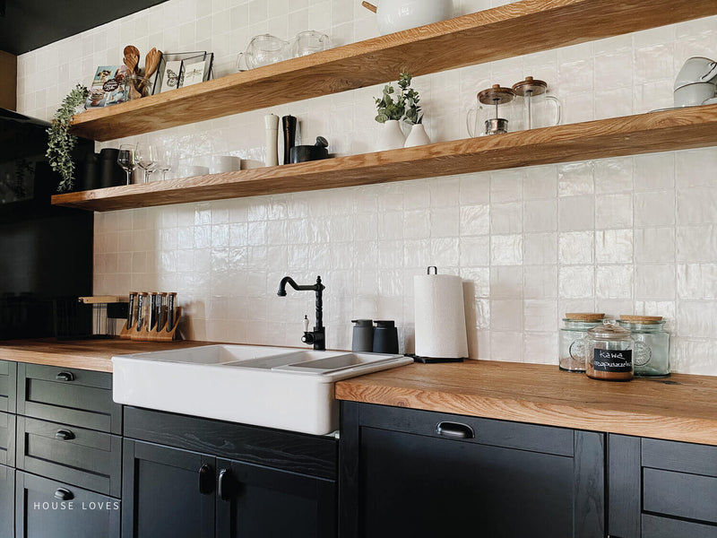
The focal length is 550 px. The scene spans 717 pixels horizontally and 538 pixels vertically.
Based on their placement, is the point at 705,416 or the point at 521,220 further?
the point at 521,220

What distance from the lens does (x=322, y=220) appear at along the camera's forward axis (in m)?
2.33

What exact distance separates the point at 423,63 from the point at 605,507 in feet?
4.98

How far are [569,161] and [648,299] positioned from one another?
500mm

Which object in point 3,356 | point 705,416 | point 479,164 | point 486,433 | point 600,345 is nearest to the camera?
point 705,416

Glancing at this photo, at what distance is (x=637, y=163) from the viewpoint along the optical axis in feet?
5.66

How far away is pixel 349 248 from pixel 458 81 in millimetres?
762

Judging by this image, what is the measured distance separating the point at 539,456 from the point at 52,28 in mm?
3324

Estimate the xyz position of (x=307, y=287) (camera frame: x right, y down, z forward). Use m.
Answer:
(-0.19, 0.07, 2.12)

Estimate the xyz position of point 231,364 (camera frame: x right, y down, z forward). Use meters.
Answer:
(-0.43, 0.32, 1.87)

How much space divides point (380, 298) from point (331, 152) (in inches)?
25.2

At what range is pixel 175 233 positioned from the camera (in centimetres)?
276

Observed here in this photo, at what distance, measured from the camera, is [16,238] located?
275cm

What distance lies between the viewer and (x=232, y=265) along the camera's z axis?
2.57 meters

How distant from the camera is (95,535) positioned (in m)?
2.05

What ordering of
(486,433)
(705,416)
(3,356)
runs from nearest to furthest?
1. (705,416)
2. (486,433)
3. (3,356)

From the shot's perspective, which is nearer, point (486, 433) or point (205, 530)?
point (486, 433)

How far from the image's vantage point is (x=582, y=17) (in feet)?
5.40

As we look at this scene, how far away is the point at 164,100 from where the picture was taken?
7.84 ft

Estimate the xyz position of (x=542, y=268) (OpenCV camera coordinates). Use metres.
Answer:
(0.62, 0.00, 1.86)

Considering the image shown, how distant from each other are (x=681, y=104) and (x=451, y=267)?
2.85 feet

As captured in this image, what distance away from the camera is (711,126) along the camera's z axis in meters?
1.43
